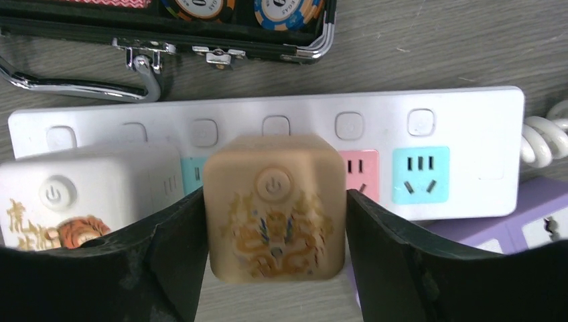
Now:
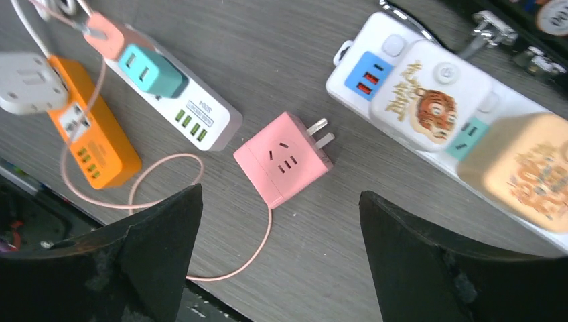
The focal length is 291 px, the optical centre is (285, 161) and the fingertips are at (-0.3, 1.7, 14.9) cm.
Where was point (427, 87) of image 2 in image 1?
[53, 224]
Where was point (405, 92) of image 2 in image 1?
[37, 246]
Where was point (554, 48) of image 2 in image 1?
[216, 35]
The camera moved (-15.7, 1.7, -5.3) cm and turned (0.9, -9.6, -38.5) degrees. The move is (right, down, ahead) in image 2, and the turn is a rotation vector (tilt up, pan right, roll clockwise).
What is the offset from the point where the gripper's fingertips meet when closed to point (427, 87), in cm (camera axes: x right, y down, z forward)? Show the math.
Match in image 1: (53, 224)
Lens distortion: small
With the camera's turn undone = (53, 224) rotated by (-0.9, 9.6, 38.5) degrees = (130, 95)
Parallax in x = 130 - 427 = -297 px
Pixels from centre = 130 - 285 = -155 px
Depth = (focal length × move right - pixels from centre × move ahead) / parallax = (291 × (-15.7) - (-155) × (-5.3)) / (-297) = (-4568.7 - 821.5) / (-297) = -5390.2 / (-297) = 18.1 cm
Right of the camera = (x - centre x) × depth / focal length = (427 - 285) × 18.1 / 291 = 8.8 cm
Down from the camera = (y - centre y) × depth / focal length = (87 - 161) × 18.1 / 291 = -4.6 cm
Offset = (right, down, depth) - fingertips = (8.8, -4.6, 18.1) - (-0.3, 1.7, 14.9) = (9.1, -6.3, 3.2) cm
Between the fingers? no
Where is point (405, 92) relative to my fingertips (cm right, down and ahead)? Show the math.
Match in image 1: (37, 246)
Lens distortion: small
With the camera's turn undone = (37, 246) rotated by (-0.9, 9.6, 38.5) degrees = (108, 102)
Parallax in x = 108 - 405 = -297 px
Pixels from centre = 108 - 285 = -177 px
Depth = (focal length × move right - pixels from centre × move ahead) / parallax = (291 × (-15.7) - (-177) × (-5.3)) / (-297) = (-4568.7 - 938.1) / (-297) = -5506.8 / (-297) = 18.5 cm
Right of the camera = (x - centre x) × depth / focal length = (405 - 285) × 18.5 / 291 = 7.6 cm
Down from the camera = (y - centre y) × depth / focal length = (92 - 161) × 18.5 / 291 = -4.4 cm
Offset = (right, down, depth) - fingertips = (7.6, -4.4, 18.5) - (-0.3, 1.7, 14.9) = (7.9, -6.1, 3.6) cm
Between the fingers? no
